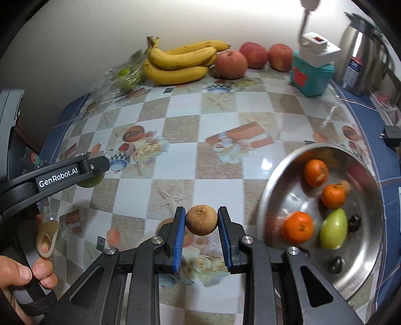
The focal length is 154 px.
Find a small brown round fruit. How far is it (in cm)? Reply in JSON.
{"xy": [201, 220], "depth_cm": 10.8}
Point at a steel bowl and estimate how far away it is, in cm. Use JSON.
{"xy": [266, 200], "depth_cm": 15.4}
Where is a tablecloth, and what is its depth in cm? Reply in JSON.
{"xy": [220, 120], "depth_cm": 24.9}
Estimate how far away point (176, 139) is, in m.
0.250
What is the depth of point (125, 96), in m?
0.349
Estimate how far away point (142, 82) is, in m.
0.364
